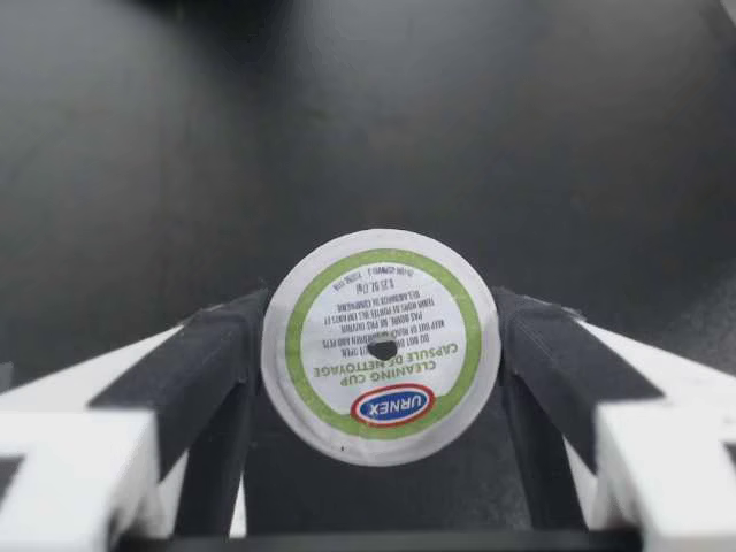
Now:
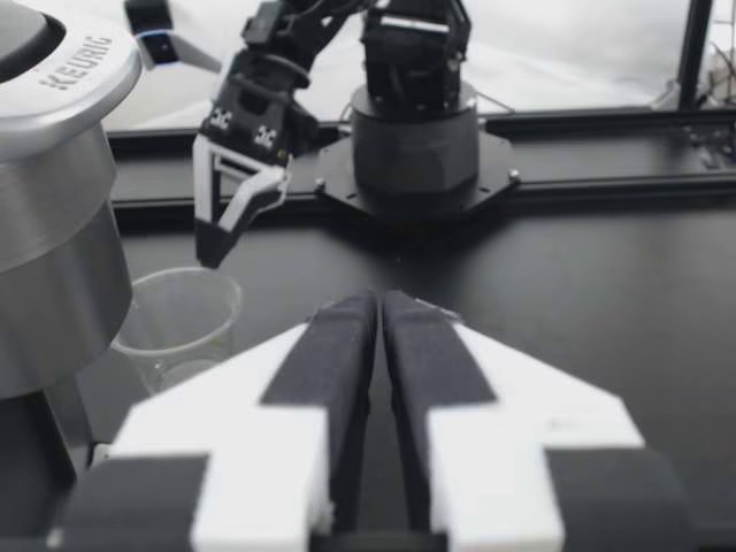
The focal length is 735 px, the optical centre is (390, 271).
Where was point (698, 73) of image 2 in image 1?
out of view
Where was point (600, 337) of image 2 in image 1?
[458, 118]
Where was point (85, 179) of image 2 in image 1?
out of view
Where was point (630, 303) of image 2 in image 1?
[499, 62]
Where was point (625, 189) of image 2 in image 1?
out of view
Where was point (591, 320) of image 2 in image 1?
[447, 92]
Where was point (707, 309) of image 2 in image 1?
[598, 65]
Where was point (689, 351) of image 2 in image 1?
[572, 129]
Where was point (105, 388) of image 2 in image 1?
out of view
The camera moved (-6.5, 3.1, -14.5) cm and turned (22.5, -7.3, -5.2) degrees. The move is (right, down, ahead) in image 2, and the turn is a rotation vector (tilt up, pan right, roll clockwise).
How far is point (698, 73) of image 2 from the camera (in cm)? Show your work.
In image 1: out of view, so can't triangulate
Estimated depth ≈ 80.1 cm
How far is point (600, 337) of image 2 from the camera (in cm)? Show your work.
In image 1: (458, 118)
Lens distortion: small
Corrected for the turn = (458, 118) rotated by (-22.5, 7.3, 5.2) degrees = (556, 422)
Disparity in y = 422 − 337 = 85 px
Pixels from centre = 422 − 271 = 151 px
Depth = (focal length × move down − pixels from centre × move ahead) ÷ disparity = (735 × 3.1 − 151 × (-14.5)) ÷ 85 = (2278.5 − (-2189.5)) ÷ 85 = 4468 ÷ 85 = 52.6 cm
